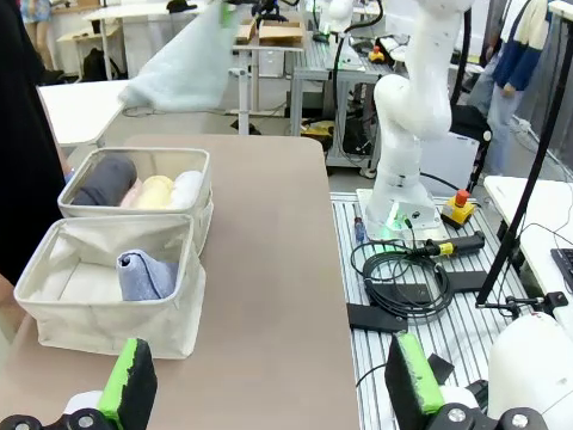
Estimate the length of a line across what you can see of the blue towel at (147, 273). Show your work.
Real span ≈ 6.6 cm
Edges: (147, 255), (147, 300)
Span in pixels = 300 - 255 = 45 px
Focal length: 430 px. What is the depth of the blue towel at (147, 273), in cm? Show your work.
Distance = focal length · real span / span in pixels = 430 · 6.6 / 45 = 63.1 cm
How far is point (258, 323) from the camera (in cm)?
73.6
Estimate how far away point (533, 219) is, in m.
1.118
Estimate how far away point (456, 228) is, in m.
1.160
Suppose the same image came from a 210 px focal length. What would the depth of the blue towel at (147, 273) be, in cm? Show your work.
Distance = focal length · real span / span in pixels = 210 · 6.6 / 45 = 30.8 cm
